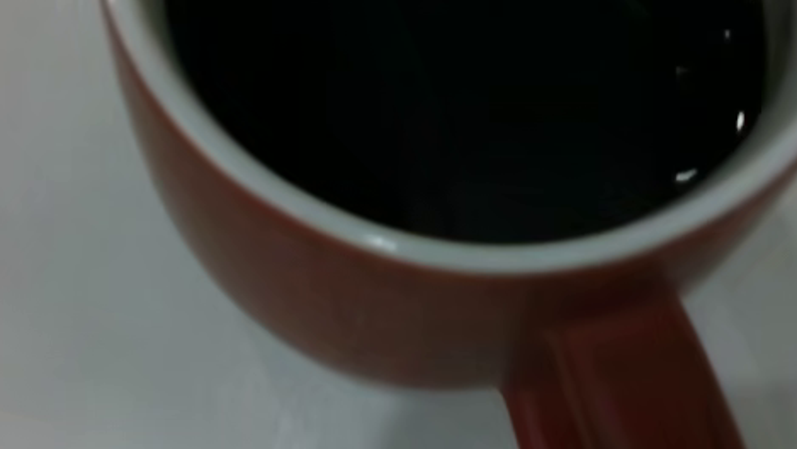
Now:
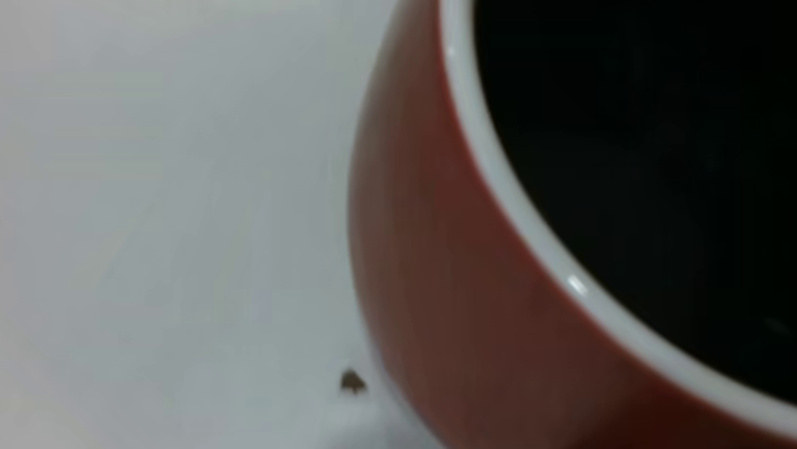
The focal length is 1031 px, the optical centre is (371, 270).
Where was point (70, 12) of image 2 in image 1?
out of view
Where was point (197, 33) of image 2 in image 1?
out of view
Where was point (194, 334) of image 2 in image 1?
out of view
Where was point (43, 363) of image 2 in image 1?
out of view
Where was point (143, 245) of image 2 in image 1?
out of view
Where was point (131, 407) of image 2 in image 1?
out of view
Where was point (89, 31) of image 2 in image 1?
out of view
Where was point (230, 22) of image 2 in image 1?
out of view
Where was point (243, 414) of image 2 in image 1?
out of view
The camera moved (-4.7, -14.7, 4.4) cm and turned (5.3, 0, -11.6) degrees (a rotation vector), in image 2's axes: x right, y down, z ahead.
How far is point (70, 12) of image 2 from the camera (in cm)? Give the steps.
Same point in image 1: out of view, so can't triangulate
Estimated depth ≈ 19.8 cm
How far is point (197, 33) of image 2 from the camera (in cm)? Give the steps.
Same point in image 1: out of view, so can't triangulate
Estimated depth ≈ 19.8 cm
